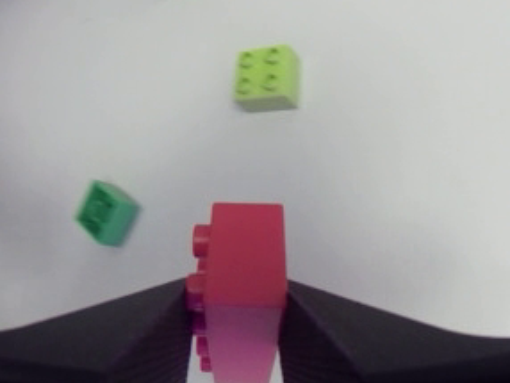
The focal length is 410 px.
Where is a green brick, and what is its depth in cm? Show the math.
Pixel: (266, 86)
Opposite edges: (236, 78), (298, 78)
Span in pixels = 298 − 236 = 62 px
Actual span ≈ 3.4 cm
Depth = focal length × actual span ÷ span in pixels = 410 × 3.4 ÷ 62 = 22.5 cm
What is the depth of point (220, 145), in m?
0.239
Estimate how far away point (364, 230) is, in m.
0.188
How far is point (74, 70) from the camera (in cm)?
33.5
